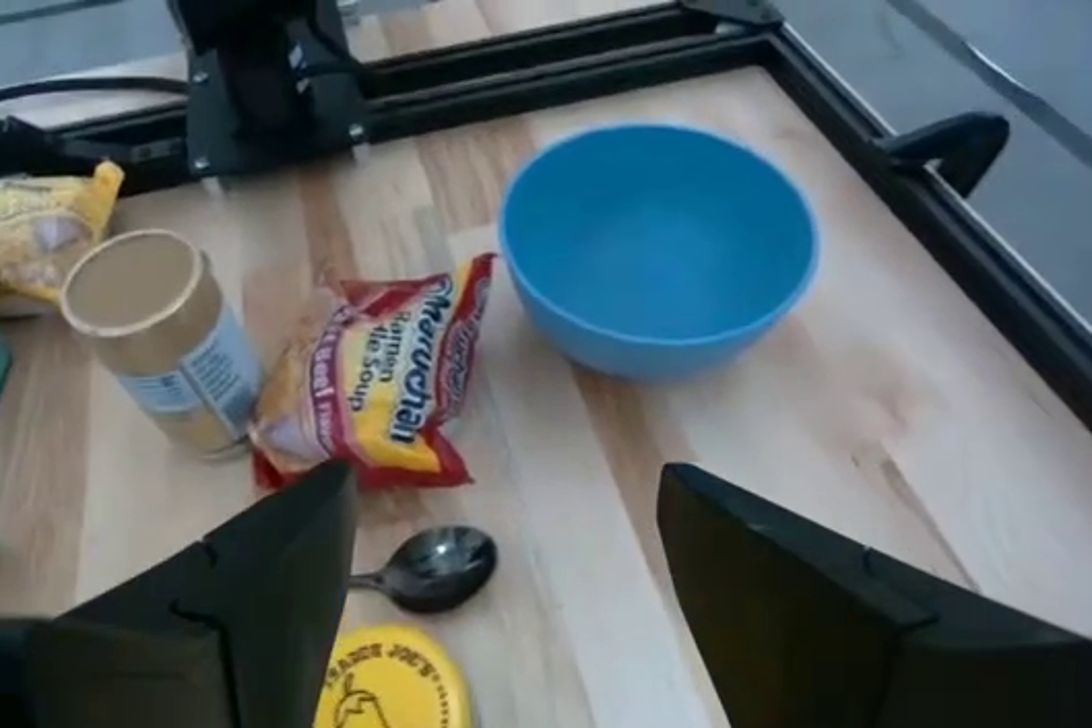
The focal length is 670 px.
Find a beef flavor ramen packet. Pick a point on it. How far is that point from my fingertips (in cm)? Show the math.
Where the fingertips would meet: pixel (513, 491), depth ~ 10.9 cm
Beef flavor ramen packet: pixel (362, 394), depth ~ 30.4 cm
Forward = object depth - fingertip depth = 30.4 - 10.9 = 19.5 cm
Right of the fingertips ~ -4.9 cm
Down from the fingertips ~ -1.0 cm
Straight-line distance = sqrt(forward**2 + right**2 + down**2) = sqrt(19.5**2 + (-4.9)**2 + (-1.0)**2) = 20.1 cm
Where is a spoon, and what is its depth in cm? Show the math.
Pixel: (440, 566)
Edge pixels: (406, 540), (451, 609)
Size in pixels = sqrt((451 - 406)**2 + (609 - 540)**2) = 82 px
True size ~ 3.8 cm
Depth = focal length * true size / size in pixels = 670 * 3.8 / 82 = 31.0 cm
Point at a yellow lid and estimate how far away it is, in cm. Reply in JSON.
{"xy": [395, 700], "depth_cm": 18.1}
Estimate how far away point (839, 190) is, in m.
0.427
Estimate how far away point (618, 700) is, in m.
0.275
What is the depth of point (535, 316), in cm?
32.1
